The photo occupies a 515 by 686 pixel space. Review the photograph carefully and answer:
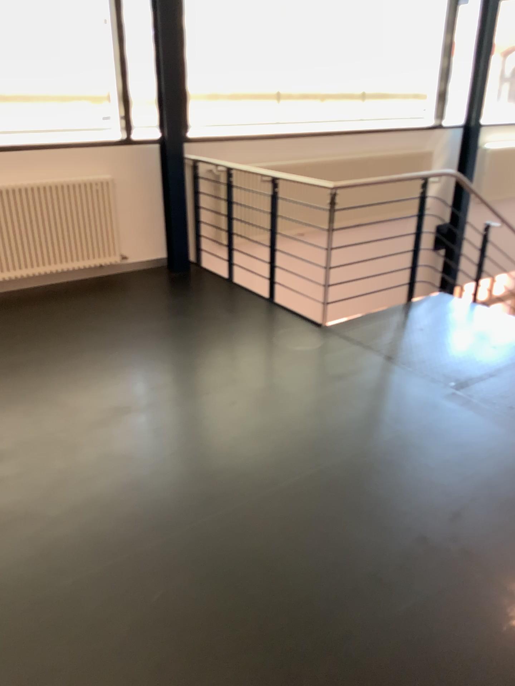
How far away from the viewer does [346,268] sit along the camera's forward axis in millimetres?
4086

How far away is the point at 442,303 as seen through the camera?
445 cm

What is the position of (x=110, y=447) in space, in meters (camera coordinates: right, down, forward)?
(-0.69, 0.52, 2.63)

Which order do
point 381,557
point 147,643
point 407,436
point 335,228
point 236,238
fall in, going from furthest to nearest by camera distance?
point 236,238
point 335,228
point 407,436
point 381,557
point 147,643

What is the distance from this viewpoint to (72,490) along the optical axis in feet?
7.68

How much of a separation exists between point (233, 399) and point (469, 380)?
1.38 m

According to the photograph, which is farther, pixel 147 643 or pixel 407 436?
pixel 407 436

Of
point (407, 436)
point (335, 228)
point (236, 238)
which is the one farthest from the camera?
point (236, 238)

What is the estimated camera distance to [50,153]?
4469 mm

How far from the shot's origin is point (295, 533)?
2119 mm

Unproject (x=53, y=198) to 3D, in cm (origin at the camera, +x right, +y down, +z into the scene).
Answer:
(-163, -111, 452)

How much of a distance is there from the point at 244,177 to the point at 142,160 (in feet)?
3.37

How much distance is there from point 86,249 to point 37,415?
2263mm

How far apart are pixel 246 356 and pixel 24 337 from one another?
1.54 m

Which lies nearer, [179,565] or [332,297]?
[179,565]

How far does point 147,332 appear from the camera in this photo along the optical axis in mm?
3871

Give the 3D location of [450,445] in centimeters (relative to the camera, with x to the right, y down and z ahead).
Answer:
(92, 52, 267)

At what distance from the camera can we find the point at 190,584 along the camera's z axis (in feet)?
6.21

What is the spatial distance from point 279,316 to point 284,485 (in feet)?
6.42

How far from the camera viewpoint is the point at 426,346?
3711 mm

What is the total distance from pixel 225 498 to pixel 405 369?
61.6 inches

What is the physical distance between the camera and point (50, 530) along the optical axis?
2.12 metres

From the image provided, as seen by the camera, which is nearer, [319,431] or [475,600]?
[475,600]
